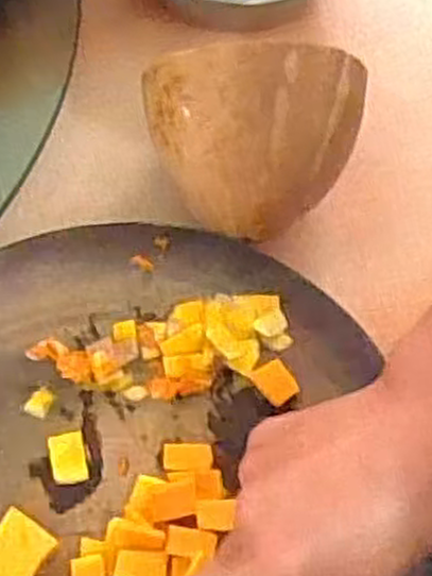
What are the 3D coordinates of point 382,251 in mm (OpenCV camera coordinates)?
(119, -26, 583)

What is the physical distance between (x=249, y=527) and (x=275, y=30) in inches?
17.81

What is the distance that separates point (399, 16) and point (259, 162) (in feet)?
0.973

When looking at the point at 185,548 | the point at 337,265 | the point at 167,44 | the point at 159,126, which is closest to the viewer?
the point at 185,548

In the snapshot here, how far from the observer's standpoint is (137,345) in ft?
1.604

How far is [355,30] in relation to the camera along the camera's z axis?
664 millimetres

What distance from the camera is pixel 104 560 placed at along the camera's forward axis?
1.418 feet

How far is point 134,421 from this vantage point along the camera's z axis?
1.575ft

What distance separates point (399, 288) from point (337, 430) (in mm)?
257

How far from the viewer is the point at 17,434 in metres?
0.474

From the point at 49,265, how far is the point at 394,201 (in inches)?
9.82

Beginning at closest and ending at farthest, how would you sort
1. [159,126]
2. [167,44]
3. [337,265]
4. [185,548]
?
[185,548] → [159,126] → [337,265] → [167,44]

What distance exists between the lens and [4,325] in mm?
500

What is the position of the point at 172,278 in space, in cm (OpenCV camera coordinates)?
(-2.7, -0.6, 51.9)

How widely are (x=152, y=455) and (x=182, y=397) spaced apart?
0.036 meters

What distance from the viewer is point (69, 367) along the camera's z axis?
47.9cm

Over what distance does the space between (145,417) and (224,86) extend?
194mm

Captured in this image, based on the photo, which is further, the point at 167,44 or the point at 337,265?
the point at 167,44

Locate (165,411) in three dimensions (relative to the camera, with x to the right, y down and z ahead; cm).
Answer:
(-2.9, 7.0, 48.1)

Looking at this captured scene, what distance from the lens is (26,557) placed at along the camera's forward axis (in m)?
0.426

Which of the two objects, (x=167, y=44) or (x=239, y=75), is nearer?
(x=239, y=75)

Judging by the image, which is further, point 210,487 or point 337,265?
point 337,265

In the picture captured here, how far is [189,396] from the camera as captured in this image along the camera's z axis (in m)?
0.484
